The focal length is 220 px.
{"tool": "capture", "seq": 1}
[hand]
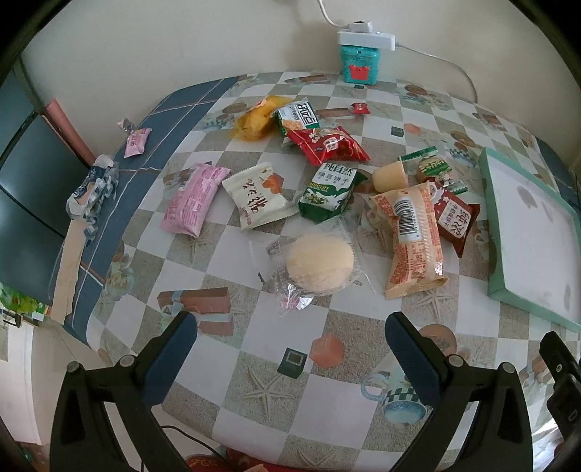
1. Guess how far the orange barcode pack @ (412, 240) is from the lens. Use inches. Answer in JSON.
{"result_in": 7.4}
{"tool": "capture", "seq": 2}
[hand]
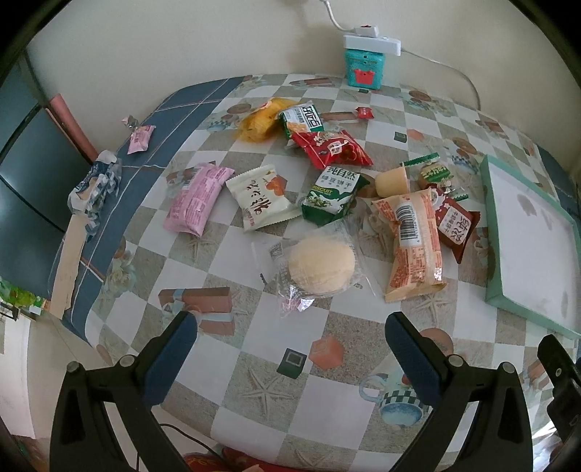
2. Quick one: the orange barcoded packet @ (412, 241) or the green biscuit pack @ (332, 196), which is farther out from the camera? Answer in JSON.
{"result": "green biscuit pack"}
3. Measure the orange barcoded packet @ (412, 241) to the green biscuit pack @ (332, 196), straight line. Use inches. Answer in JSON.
{"result_in": 4.0}
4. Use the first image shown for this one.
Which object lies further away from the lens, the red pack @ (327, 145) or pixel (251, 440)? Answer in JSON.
{"result": "red pack @ (327, 145)"}
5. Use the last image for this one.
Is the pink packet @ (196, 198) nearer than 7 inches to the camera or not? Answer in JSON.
{"result": false}
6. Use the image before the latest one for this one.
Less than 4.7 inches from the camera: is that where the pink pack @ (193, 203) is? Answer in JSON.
{"result": false}
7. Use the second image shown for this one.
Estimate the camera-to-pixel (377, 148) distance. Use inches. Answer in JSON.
{"result_in": 12.2}
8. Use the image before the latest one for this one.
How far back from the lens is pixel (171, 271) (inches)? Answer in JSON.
{"result_in": 10.2}
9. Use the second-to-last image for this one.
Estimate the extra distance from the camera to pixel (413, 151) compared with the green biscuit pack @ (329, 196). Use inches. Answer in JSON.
{"result_in": 2.1}
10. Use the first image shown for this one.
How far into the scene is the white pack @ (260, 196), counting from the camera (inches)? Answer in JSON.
{"result_in": 10.4}
